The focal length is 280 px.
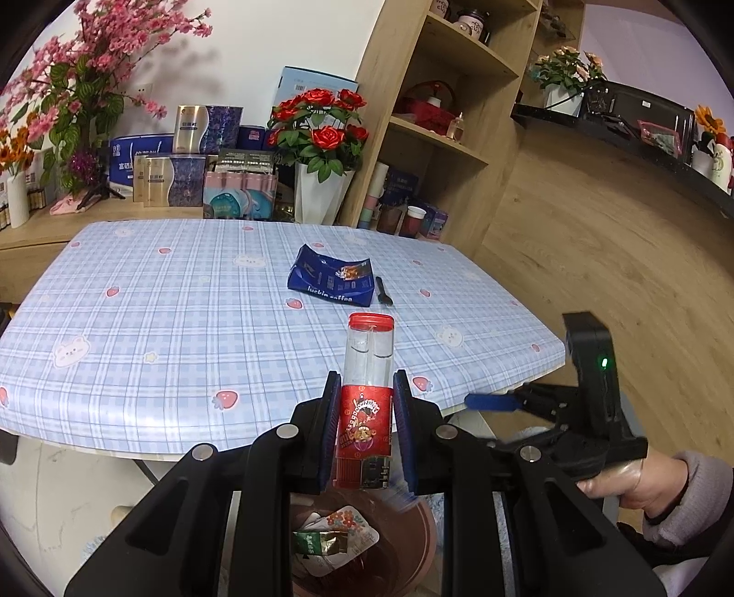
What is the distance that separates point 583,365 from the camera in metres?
0.139

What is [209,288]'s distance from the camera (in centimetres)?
41.5

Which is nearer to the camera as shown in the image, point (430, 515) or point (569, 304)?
point (430, 515)

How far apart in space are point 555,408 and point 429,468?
0.650 feet

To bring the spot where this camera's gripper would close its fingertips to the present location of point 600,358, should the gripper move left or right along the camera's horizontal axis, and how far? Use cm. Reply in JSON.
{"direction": "right", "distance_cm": 15.1}

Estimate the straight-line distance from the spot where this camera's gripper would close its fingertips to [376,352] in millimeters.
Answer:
16

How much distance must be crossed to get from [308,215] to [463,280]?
1.584 ft

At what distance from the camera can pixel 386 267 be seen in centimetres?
66.9

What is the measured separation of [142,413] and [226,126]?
32.34 inches

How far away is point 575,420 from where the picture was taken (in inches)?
6.12

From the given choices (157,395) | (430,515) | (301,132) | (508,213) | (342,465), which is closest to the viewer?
(342,465)

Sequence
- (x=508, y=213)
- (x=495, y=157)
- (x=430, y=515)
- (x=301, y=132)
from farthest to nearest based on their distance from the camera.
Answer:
(x=508, y=213) > (x=495, y=157) > (x=301, y=132) > (x=430, y=515)

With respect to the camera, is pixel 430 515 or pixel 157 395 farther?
pixel 430 515

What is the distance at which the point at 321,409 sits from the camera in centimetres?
9.1

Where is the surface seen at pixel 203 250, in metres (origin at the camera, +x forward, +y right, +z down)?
(0.504, -0.329, -0.112)

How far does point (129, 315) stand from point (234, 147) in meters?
0.662

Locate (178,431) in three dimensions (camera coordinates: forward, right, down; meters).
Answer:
(0.225, -0.193, 0.131)

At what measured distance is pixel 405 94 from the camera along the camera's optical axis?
2.772 feet

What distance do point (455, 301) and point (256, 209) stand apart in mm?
561

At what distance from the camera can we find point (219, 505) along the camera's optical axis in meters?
0.053

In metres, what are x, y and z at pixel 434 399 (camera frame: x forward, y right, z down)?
(0.375, 0.098, 0.133)

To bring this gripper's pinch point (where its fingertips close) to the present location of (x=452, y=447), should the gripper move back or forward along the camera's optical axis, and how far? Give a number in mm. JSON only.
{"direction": "back", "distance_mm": 62}

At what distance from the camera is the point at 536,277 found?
32.08 inches

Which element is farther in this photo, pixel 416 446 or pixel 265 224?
pixel 265 224

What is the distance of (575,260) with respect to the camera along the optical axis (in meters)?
0.682

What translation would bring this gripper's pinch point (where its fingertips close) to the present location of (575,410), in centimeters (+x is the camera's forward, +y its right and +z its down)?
(3.5, 16.7, 4.9)

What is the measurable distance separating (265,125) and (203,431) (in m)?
0.997
